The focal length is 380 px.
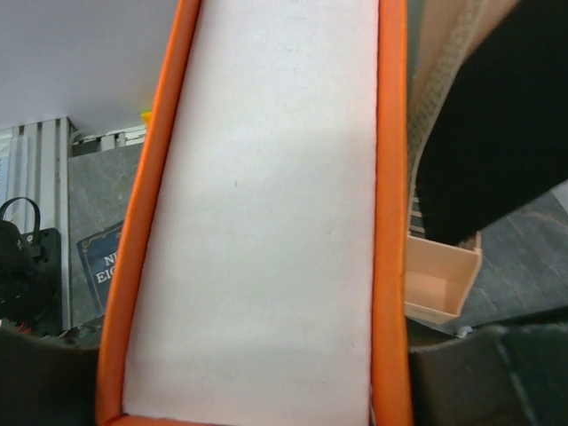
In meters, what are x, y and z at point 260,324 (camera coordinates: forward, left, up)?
(0.069, 0.004, -0.020)

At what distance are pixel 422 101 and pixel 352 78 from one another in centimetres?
49.1

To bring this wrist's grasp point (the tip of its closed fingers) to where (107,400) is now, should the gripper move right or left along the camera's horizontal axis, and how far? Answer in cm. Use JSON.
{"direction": "left", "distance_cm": 2.1}

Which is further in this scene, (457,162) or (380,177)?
(457,162)

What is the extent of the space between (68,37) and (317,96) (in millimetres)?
574

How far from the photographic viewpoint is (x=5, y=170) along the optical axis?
22.34 inches

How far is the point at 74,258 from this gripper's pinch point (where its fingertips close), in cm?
45.4

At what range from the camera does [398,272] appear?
7.1 centimetres

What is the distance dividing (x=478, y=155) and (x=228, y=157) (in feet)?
1.427

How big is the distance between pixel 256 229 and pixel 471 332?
4.7 centimetres

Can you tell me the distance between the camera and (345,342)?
68 mm

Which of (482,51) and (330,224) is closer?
(330,224)

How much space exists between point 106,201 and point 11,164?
179mm

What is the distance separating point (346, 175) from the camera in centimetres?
7.8

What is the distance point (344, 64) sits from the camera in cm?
8.4

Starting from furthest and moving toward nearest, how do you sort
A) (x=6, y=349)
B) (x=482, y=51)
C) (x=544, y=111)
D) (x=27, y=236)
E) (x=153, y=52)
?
(x=153, y=52) → (x=27, y=236) → (x=482, y=51) → (x=544, y=111) → (x=6, y=349)

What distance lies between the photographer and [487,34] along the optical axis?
1.513 feet

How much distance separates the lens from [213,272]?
7.2 cm

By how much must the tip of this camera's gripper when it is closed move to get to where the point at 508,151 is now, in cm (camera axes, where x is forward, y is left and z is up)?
(26.1, -24.2, 8.1)

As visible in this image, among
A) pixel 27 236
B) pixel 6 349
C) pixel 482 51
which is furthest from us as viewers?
pixel 27 236

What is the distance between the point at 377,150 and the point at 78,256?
52.6 cm

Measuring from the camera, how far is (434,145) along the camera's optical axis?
51.2 centimetres

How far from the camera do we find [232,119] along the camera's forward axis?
0.268 ft

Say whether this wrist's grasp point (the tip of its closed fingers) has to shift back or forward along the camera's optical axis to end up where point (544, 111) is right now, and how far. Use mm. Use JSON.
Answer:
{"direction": "forward", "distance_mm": 229}

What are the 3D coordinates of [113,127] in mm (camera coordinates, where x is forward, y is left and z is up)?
(663, 305, 153)

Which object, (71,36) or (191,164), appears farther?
(71,36)

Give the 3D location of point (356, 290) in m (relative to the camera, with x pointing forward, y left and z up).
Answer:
(0.072, -0.013, -0.014)
